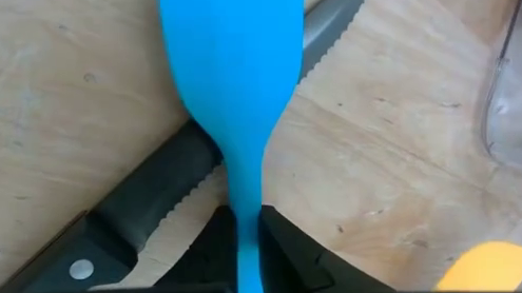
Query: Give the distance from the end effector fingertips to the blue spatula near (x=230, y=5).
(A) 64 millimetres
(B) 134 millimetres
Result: (A)
